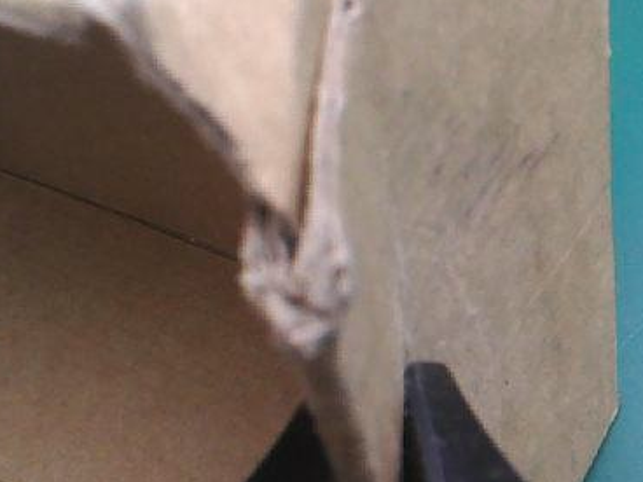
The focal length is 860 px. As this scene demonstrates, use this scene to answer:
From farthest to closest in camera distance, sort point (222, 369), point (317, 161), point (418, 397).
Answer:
point (222, 369)
point (418, 397)
point (317, 161)

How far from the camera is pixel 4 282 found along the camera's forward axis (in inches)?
11.01

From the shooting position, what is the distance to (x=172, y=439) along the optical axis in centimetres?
24.0

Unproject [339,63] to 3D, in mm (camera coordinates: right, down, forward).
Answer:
(2, -17, 80)

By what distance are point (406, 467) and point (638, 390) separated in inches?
6.50

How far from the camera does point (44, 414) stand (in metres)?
0.257

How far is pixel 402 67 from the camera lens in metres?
0.092

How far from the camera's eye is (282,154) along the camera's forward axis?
0.246 feet

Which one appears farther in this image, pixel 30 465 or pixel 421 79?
pixel 30 465

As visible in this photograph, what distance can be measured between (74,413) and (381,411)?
181mm

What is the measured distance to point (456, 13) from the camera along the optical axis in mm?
98

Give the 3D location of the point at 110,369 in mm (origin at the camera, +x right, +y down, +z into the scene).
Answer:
(-60, 37, 255)

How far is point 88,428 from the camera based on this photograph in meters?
0.250

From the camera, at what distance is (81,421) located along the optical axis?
252mm

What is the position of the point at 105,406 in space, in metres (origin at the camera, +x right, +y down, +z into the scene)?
(-0.060, 0.046, 0.251)

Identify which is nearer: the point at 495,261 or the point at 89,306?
the point at 495,261

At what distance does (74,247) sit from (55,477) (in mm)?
70

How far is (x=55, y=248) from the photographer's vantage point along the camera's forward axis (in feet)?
0.916

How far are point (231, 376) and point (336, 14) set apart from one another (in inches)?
6.81

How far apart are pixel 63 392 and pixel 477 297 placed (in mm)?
166

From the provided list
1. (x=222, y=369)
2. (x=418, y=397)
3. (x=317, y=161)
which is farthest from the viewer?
(x=222, y=369)

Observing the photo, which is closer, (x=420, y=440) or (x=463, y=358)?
(x=420, y=440)

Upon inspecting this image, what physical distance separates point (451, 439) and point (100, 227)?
0.662ft
